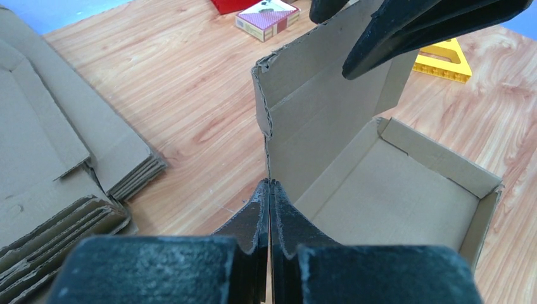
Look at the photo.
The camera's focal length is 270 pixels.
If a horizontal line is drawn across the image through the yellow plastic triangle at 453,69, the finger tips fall below it.
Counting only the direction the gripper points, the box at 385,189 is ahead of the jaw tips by 7.8 centimetres.
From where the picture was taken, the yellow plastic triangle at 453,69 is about 39.7 centimetres away.
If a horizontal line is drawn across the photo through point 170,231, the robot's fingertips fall above it.
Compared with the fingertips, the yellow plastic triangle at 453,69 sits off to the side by 26.5 centimetres right.
